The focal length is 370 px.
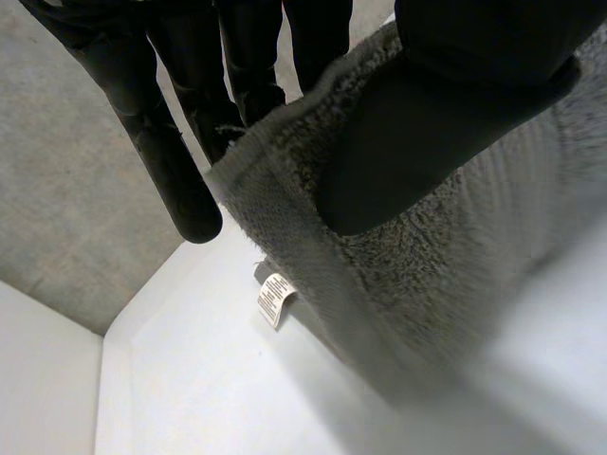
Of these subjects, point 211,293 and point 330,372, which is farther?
point 211,293

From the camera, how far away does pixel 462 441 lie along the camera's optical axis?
17.7cm

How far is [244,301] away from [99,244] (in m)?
0.391

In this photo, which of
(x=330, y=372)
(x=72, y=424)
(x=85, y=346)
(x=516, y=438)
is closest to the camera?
(x=516, y=438)

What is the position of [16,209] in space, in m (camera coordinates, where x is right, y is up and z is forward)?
(-0.457, 0.034, 0.586)

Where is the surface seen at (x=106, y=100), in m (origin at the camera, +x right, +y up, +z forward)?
(-0.326, 0.214, 0.608)

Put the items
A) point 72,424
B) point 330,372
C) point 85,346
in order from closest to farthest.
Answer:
1. point 330,372
2. point 72,424
3. point 85,346

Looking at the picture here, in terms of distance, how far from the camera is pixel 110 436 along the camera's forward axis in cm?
40.9

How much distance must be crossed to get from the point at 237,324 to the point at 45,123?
0.472 m

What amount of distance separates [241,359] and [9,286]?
1.589 ft

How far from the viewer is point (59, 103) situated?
580 millimetres

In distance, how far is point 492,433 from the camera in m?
0.171

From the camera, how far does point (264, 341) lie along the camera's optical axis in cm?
32.9

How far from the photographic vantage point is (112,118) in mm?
616

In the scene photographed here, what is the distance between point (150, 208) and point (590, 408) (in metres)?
0.663

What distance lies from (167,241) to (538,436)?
2.131 ft

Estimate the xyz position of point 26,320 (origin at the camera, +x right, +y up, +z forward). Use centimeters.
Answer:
(-41.0, -13.3, 54.3)

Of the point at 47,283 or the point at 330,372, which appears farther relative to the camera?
the point at 47,283

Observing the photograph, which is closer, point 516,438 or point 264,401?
point 516,438

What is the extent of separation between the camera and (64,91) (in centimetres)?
57.9

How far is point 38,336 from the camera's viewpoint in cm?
53.0

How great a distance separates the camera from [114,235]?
65.6 cm

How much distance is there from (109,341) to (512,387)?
0.626 meters
